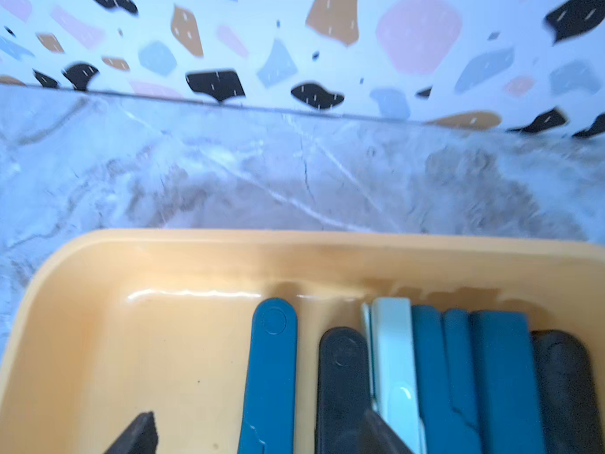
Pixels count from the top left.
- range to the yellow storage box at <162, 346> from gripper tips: 15.0 cm.
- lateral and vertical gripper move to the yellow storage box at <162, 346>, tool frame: Left by 7.5 cm / down by 6.7 cm.
